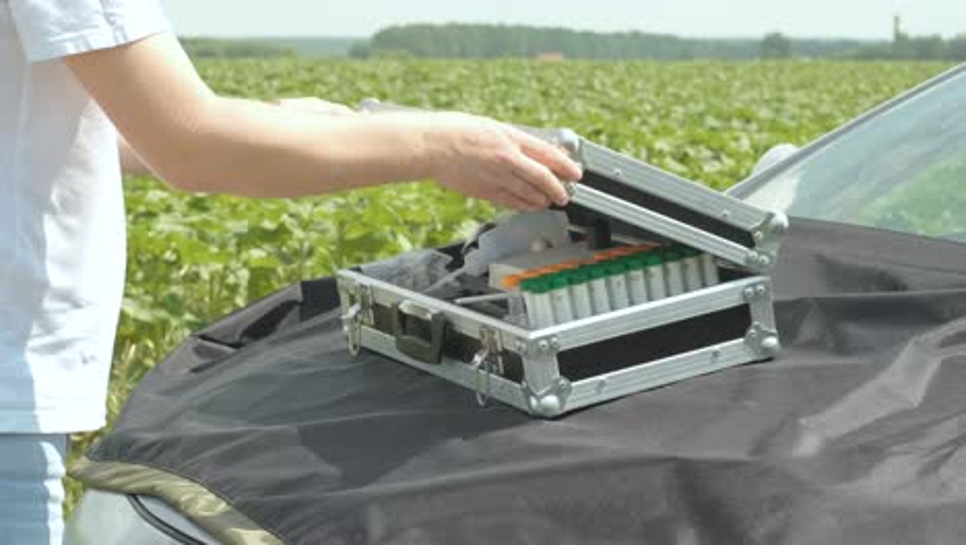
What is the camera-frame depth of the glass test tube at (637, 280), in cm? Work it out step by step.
Edge pixels: (632, 256), (640, 304)
True size across the view ≈ 5.9 cm
Apparent size = sqrt((640 - 632)^2 + (304 - 256)^2) = 49 px
Focal length ≈ 1650 px
Depth = focal length * true size / apparent size = 1650 * 5.9 / 49 = 198.7 cm
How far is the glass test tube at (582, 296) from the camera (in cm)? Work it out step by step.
Edge pixels: (579, 268), (584, 318)
True size across the view ≈ 5.9 cm
Apparent size = sqrt((584 - 579)^2 + (318 - 268)^2) = 50 px
Depth = focal length * true size / apparent size = 1650 * 5.9 / 50 = 194.7 cm
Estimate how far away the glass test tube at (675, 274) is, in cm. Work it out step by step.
Edge pixels: (671, 247), (676, 295)
True size across the view ≈ 6.0 cm
Apparent size = sqrt((676 - 671)^2 + (295 - 247)^2) = 48 px
Depth = focal length * true size / apparent size = 1650 * 6.0 / 48 = 206.2 cm
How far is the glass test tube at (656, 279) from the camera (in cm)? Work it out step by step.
Edge pixels: (652, 252), (658, 299)
True size across the view ≈ 5.8 cm
Apparent size = sqrt((658 - 652)^2 + (299 - 252)^2) = 47 px
Depth = focal length * true size / apparent size = 1650 * 5.8 / 47 = 203.6 cm
